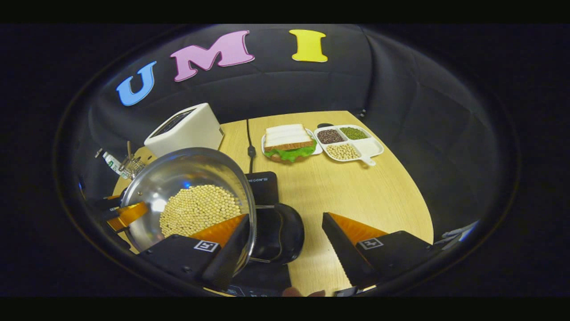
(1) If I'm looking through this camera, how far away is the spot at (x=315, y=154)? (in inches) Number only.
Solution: 11.3
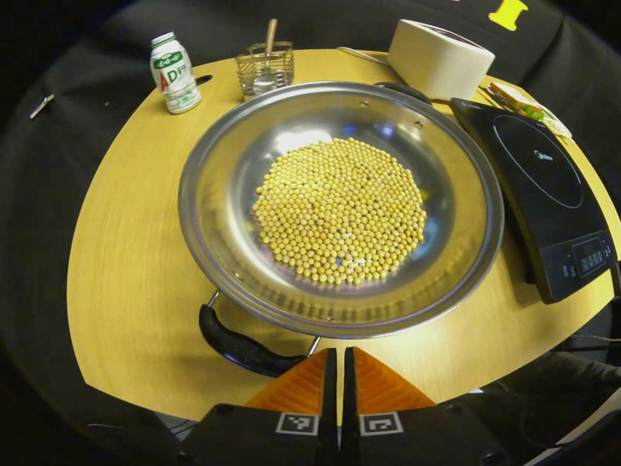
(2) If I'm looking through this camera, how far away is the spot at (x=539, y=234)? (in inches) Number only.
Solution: 7.0
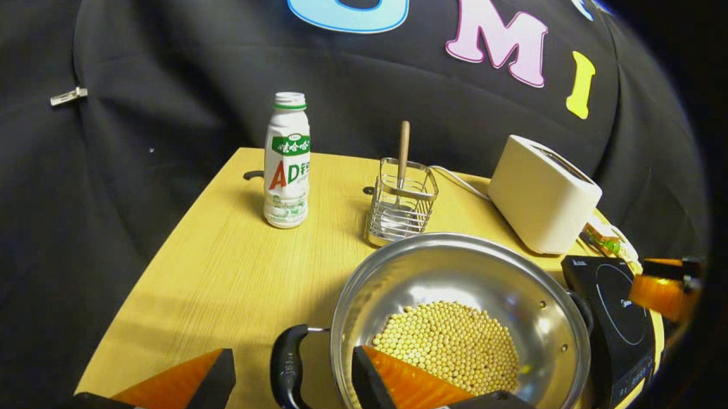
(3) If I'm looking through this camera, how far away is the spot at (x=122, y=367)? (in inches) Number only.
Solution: 5.0
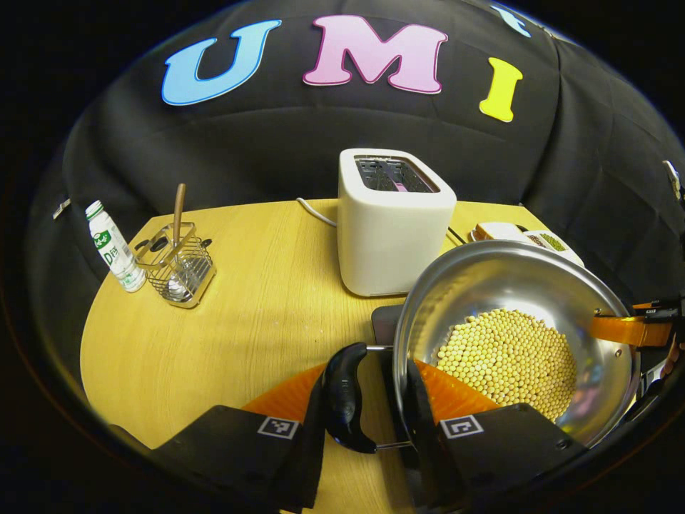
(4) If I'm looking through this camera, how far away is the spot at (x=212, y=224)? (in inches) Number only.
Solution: 19.0
